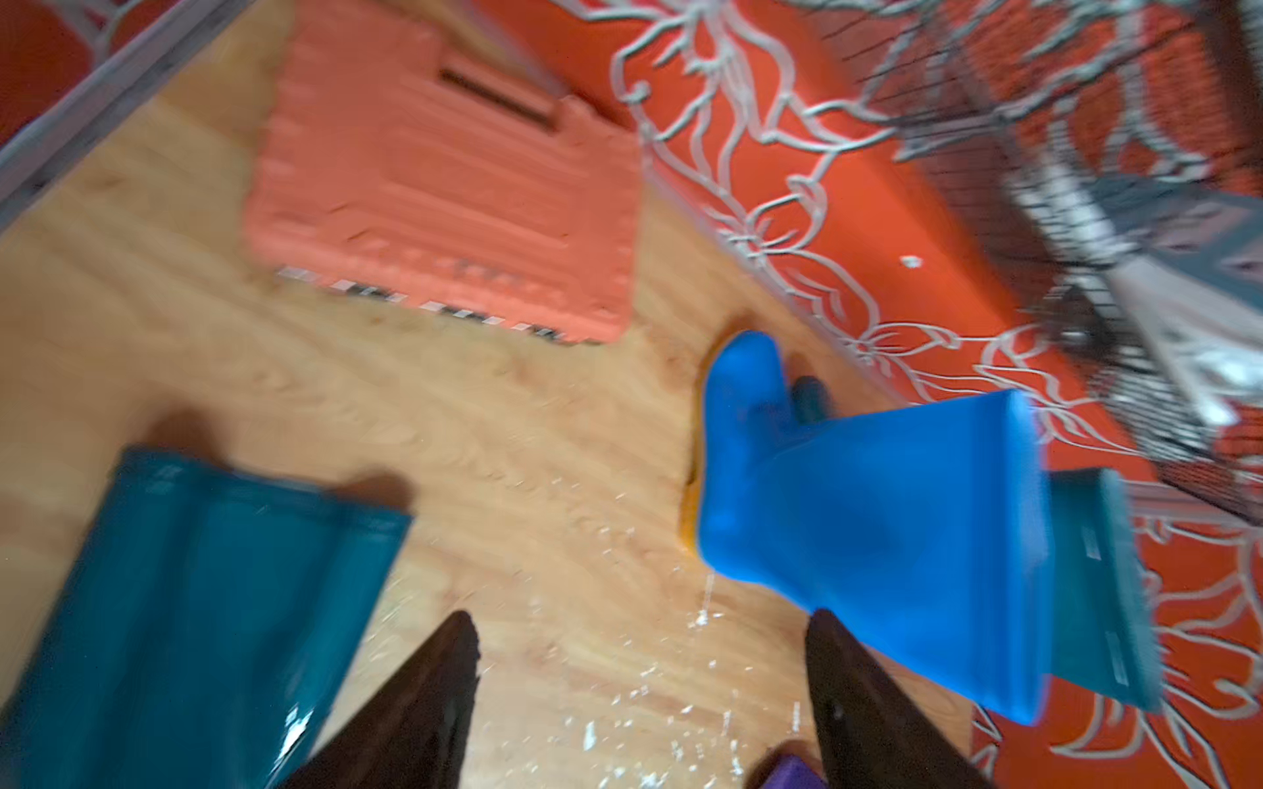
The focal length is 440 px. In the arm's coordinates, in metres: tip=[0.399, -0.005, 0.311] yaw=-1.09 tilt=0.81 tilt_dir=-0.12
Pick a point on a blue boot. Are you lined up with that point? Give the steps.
Blue boot: at (875, 532)
Going straight down, the gripper lands at: (446, 513)
Offset right in the image ≈ 0.248 m
Offset up in the image ≈ -0.011 m
Image right, in the arm's axes = (cos(yaw), sin(yaw)) = (cos(-1.09), sin(-1.09)) = (0.462, -0.887)
Image up, in the arm's axes = (-sin(yaw), cos(yaw)) = (0.887, 0.462)
Move = offset right · image right + offset up · image up = 0.248 · (0.462, -0.887) + (-0.011) · (0.887, 0.462) = (0.105, -0.225) m
Target = tip + move = (0.399, -0.005) + (0.105, -0.225) = (0.504, -0.230) m
Length of the move = √(0.105² + (-0.225)²) = 0.248 m
Lined up (within 0.02 m)? 0.248 ≥ 0.02, so no
